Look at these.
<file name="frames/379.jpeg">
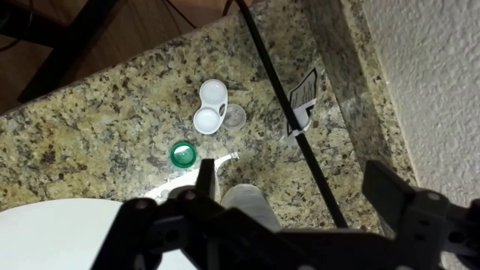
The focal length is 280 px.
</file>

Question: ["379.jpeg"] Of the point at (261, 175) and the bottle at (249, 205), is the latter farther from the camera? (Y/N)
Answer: N.

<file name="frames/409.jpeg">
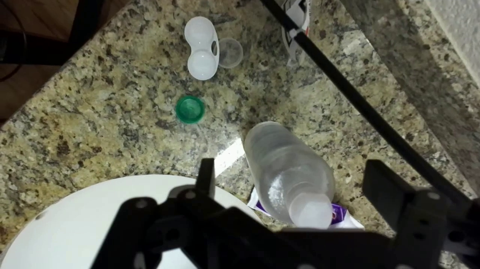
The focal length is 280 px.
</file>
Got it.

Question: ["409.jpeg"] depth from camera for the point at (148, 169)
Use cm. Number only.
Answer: 31.6

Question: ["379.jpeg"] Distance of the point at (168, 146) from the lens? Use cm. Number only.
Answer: 32.0

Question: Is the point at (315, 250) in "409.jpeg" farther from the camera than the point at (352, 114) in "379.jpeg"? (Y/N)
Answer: N.

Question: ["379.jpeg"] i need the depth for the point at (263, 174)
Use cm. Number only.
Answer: 33.8

